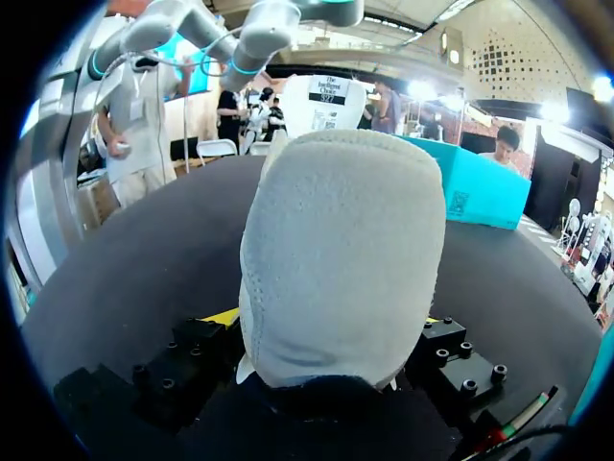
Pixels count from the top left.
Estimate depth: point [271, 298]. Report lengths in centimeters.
5.4 cm
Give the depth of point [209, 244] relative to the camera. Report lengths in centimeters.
20.9 cm
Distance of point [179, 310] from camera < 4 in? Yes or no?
No
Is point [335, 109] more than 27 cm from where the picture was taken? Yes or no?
No
